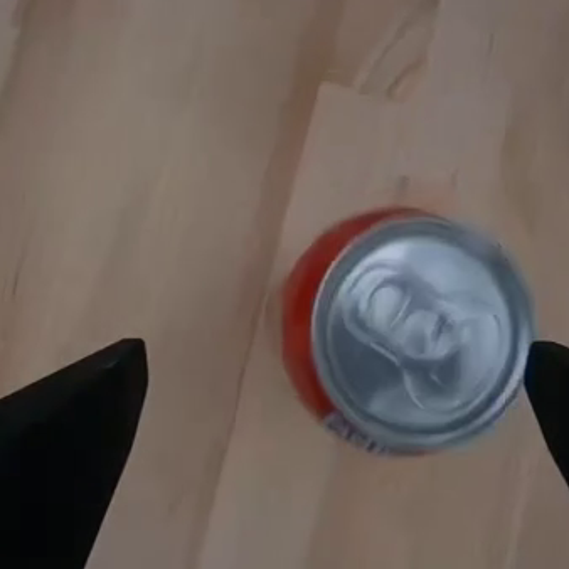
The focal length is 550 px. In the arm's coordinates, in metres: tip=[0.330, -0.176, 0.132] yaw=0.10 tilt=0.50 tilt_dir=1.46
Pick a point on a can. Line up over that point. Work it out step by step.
Can: pixel (411, 339)
Where the gripper would land: (328, 365)
Error right in the picture ≈ 0.019 m
Error up in the picture ≈ 0.006 m
Picture right, in the arm's axes = (cos(yaw), sin(yaw)) = (cos(0.10), sin(0.10)) = (0.995, 0.100)
Picture up, in the arm's axes = (-sin(yaw), cos(yaw)) = (-0.100, 0.995)
Move = error right × picture right + error up × picture up = 0.019 × (0.995, 0.100) + 0.006 × (-0.100, 0.995) = (0.018, 0.008) m
Goal = tip + move = (0.330, -0.176) + (0.018, 0.008) = (0.348, -0.168) m
Distance to move = √(0.018² + 0.008²) = 0.01970 m
Lined up to begin with (within 0.02 m)? 0.01970 < 0.02, so yes
